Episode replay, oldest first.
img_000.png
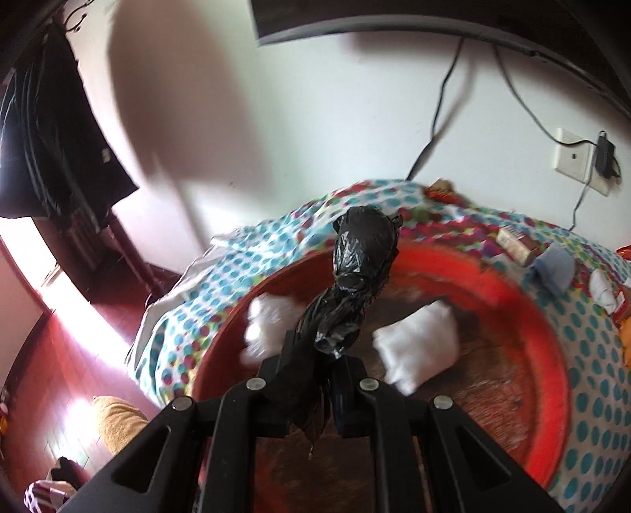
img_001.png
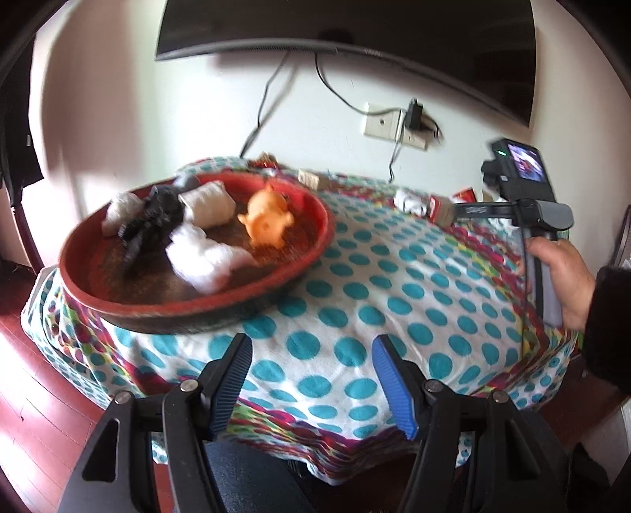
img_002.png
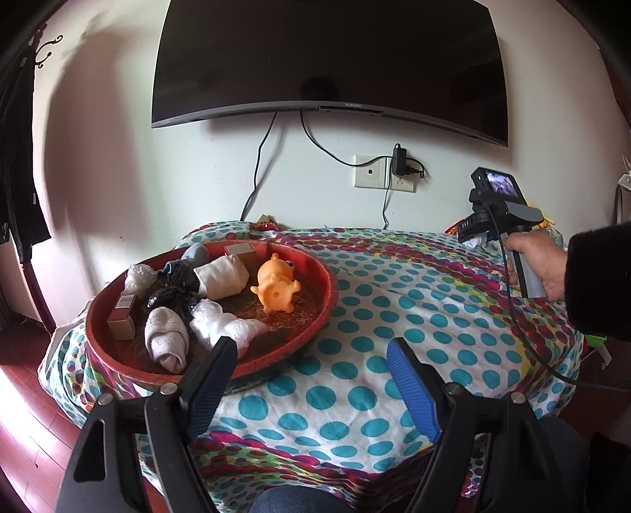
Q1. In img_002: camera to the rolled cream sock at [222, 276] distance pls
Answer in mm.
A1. 302 mm

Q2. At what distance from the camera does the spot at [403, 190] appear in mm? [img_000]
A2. 381 mm

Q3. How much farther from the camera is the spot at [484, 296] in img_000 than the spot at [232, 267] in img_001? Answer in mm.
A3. 41 mm

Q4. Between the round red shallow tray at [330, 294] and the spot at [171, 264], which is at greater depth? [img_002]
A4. The spot at [171, 264]

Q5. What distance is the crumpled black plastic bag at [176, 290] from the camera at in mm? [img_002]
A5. 282 mm

